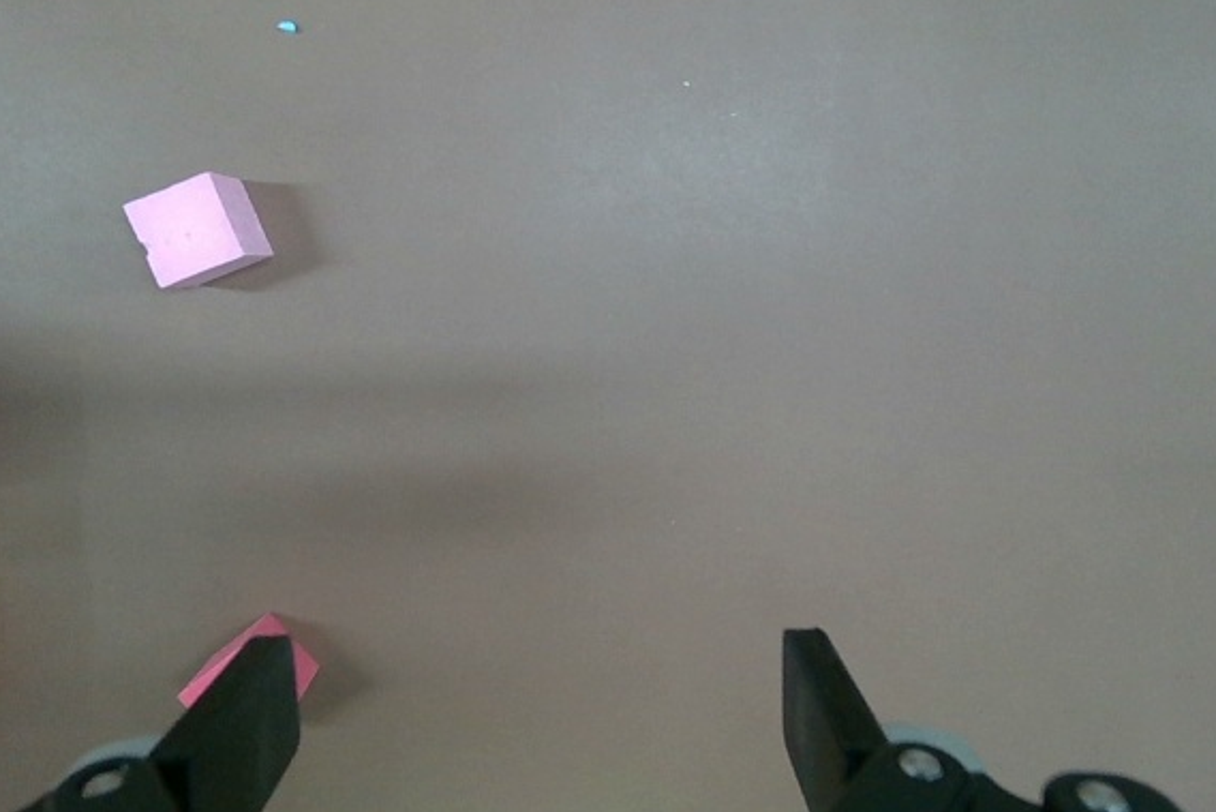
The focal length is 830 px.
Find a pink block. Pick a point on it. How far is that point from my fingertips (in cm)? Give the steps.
Where the fingertips would meet: at (541, 641), depth ≈ 16.4 cm
Pink block: at (198, 228), depth ≈ 54.5 cm
Forward = object depth − fingertip depth = 54.5 − 16.4 = 38.1 cm
Right of the fingertips ≈ -25.2 cm
Down from the fingertips ≈ -13.3 cm
Distance = √(forward² + right² + down²) = √(38.1² + (-25.2)² + (-13.3)²) = 47.6 cm
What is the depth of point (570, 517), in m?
0.634
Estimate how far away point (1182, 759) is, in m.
0.670
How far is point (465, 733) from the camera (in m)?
0.653
